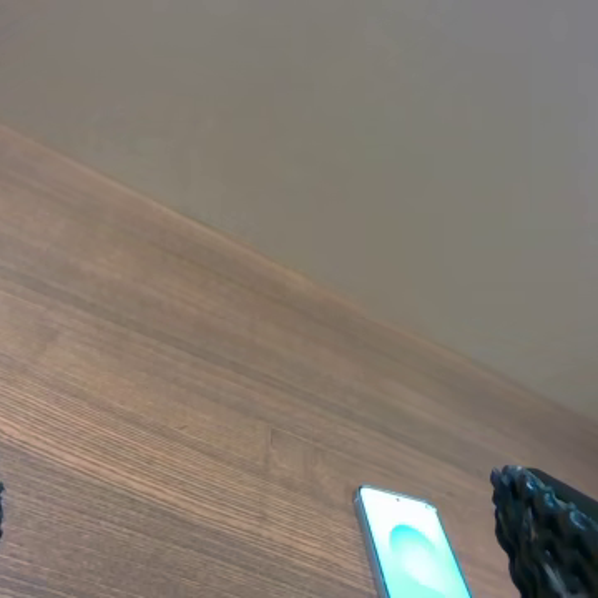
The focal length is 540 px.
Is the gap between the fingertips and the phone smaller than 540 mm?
yes
